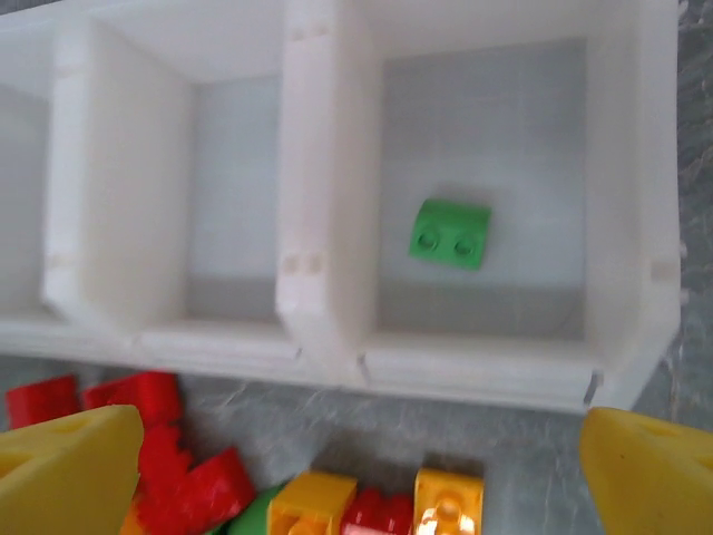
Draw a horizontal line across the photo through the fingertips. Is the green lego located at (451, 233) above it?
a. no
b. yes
b
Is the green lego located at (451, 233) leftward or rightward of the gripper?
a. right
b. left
a
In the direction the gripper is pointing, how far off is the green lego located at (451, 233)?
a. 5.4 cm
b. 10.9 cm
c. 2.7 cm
b
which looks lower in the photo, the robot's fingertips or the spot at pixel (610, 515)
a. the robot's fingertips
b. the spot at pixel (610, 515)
b
